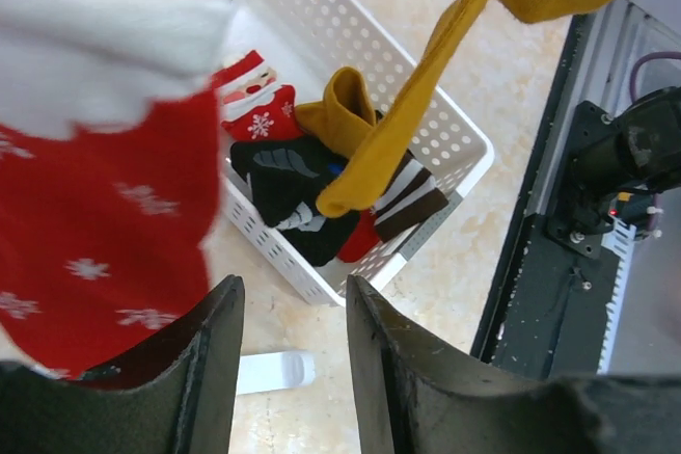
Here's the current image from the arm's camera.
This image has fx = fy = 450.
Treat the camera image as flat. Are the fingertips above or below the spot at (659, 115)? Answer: Below.
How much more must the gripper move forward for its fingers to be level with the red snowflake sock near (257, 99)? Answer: 0.279 m.
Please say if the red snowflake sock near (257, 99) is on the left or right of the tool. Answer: Left.
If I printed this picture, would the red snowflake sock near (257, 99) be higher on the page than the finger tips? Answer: Yes.
